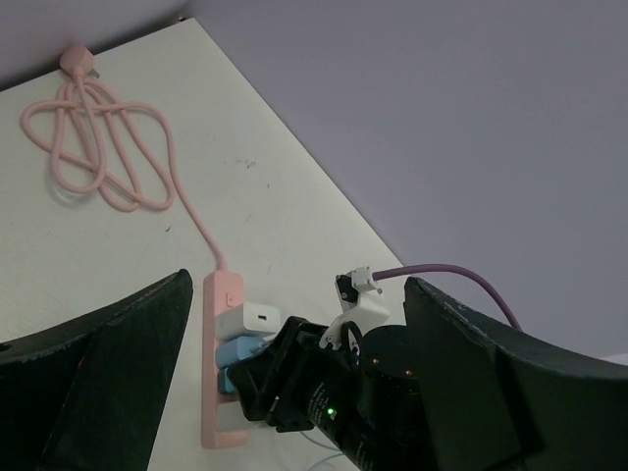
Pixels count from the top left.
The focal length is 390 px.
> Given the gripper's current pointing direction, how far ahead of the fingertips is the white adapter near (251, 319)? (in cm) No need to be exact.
12 cm along the approach axis.
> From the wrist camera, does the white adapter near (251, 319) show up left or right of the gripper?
Looks like left.
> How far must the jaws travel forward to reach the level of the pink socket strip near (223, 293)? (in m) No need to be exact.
0.17 m from the fingertips.
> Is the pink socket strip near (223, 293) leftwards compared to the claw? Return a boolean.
true
